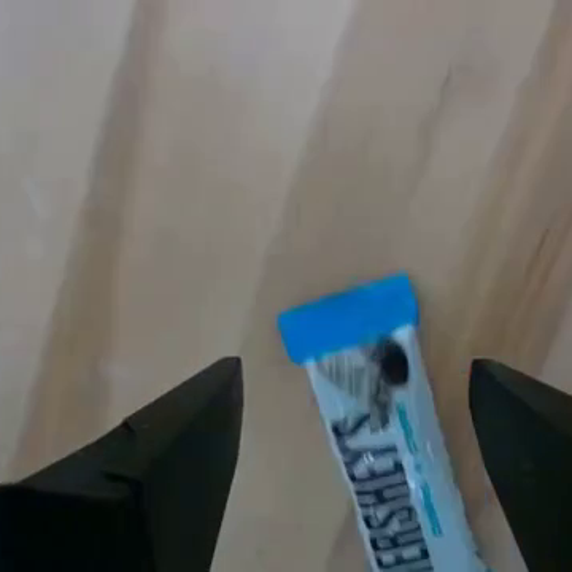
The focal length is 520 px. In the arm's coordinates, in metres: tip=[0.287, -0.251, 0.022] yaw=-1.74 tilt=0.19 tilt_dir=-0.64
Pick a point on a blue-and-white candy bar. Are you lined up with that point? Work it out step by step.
Blue-and-white candy bar: at (374, 421)
Spot straight below the gripper: (348, 360)
Offset right in the image ~ 0.006 m
Offset up in the image ~ -0.015 m
Image right, in the arm's axes = (cos(yaw), sin(yaw)) = (cos(-1.74), sin(-1.74)) = (-0.168, -0.986)
Image up, in the arm's axes = (-sin(yaw), cos(yaw)) = (0.986, -0.168)
Move = offset right * image right + offset up * image up = 0.006 * (-0.168, -0.986) + (-0.015) * (0.986, -0.168) = (-0.016, -0.003) m
New position = tip + move = (0.287, -0.251) + (-0.016, -0.003) = (0.271, -0.254) m
Length of the move = sqrt((-0.016)**2 + (-0.003)**2) = 0.016 m
Lined up (within 0.02 m)? 0.016 < 0.02, so yes
